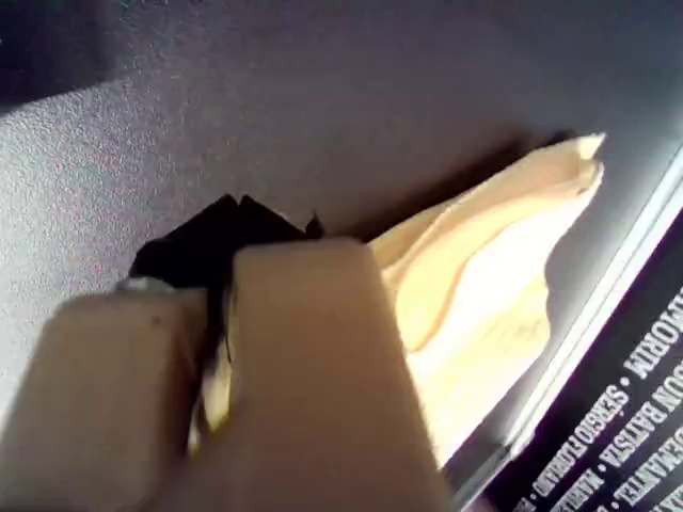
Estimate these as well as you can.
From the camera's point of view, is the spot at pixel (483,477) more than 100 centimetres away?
No

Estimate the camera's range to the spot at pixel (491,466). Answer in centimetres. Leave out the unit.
78.8

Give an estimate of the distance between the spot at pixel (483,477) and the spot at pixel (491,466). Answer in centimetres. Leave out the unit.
1.8

